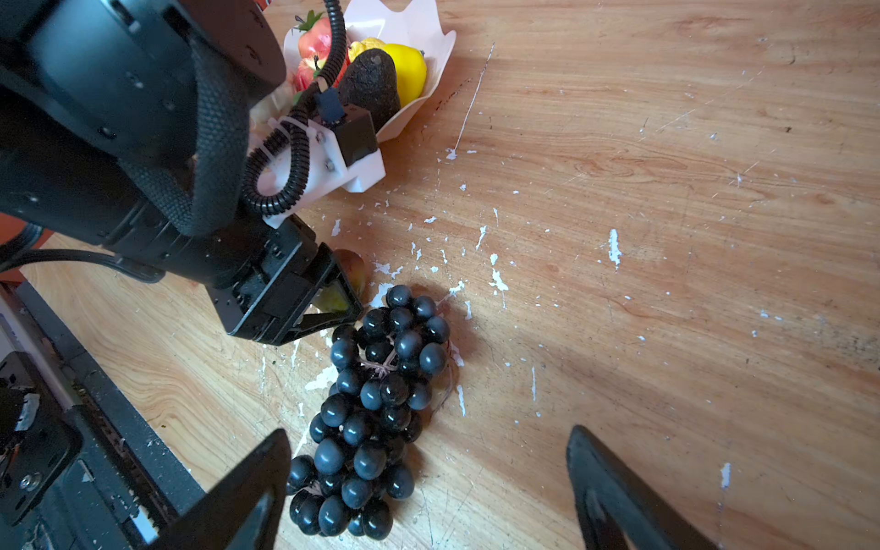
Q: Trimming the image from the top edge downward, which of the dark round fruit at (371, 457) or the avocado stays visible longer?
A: the dark round fruit
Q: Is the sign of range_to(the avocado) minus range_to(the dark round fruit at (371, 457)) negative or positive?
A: positive
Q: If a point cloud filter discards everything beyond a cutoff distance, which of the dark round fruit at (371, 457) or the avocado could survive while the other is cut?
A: the dark round fruit
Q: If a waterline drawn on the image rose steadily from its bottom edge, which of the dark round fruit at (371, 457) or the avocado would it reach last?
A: the avocado
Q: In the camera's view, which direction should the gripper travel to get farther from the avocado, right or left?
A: right
